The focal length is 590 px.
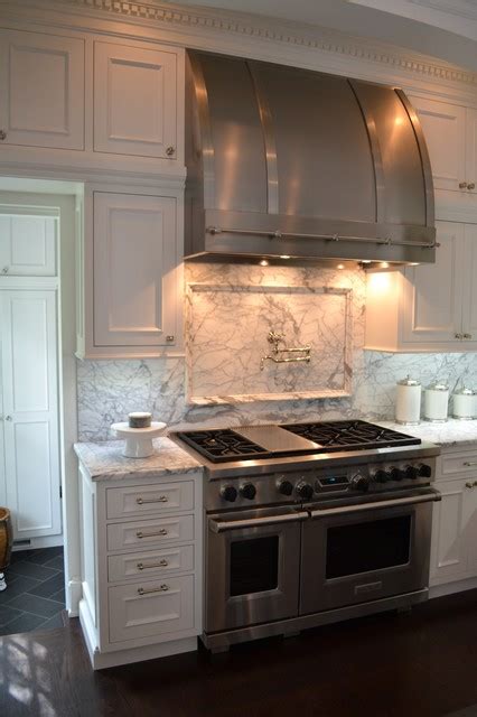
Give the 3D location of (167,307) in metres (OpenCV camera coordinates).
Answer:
(-0.35, -0.25, 2.95)

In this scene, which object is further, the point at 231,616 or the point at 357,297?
the point at 357,297

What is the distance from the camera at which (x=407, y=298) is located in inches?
138

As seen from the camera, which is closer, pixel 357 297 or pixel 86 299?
pixel 86 299

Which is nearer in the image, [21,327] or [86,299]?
[86,299]

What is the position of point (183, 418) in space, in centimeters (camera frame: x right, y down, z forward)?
(-31, 34, 334)

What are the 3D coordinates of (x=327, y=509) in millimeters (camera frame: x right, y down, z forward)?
(437, 740, 2910)

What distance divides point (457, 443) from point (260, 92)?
2.15 meters

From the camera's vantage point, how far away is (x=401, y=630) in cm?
309

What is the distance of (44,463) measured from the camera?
4.25 meters

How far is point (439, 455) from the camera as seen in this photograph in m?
3.28

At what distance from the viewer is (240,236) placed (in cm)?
278

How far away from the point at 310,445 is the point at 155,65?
2.02 meters

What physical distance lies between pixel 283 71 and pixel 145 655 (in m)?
2.97

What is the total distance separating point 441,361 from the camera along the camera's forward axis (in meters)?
4.11

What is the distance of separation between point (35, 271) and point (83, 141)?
157 cm

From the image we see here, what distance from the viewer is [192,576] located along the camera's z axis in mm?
2771

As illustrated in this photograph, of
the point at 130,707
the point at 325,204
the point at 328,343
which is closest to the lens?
the point at 130,707

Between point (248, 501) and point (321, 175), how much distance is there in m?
1.65

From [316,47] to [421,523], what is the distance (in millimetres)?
2620

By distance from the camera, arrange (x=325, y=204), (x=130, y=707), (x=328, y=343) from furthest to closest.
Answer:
(x=328, y=343)
(x=325, y=204)
(x=130, y=707)

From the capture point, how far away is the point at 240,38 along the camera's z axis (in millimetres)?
3025

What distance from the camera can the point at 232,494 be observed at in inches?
106
